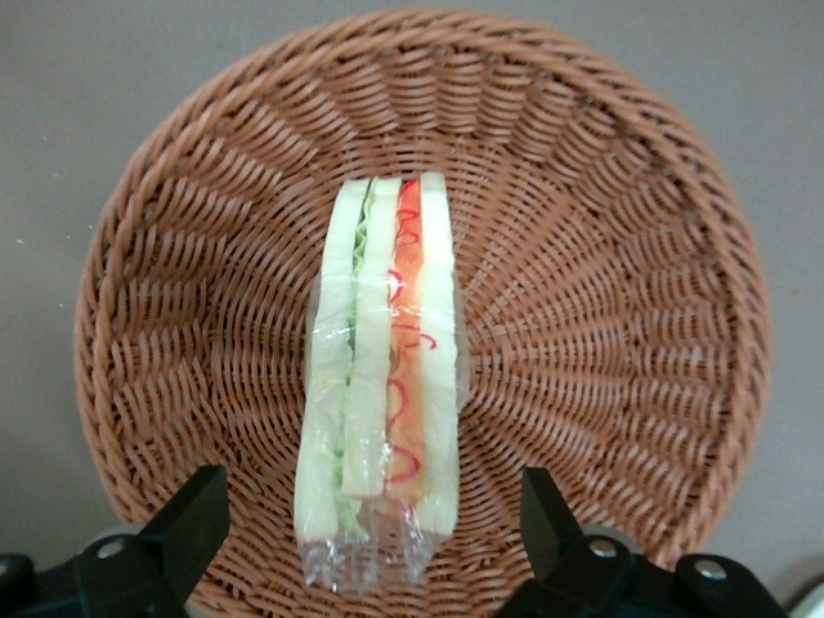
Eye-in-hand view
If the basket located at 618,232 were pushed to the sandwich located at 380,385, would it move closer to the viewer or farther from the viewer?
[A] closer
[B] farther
A

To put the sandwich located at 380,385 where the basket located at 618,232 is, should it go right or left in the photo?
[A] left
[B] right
B

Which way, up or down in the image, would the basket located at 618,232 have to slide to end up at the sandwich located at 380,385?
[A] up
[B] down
B

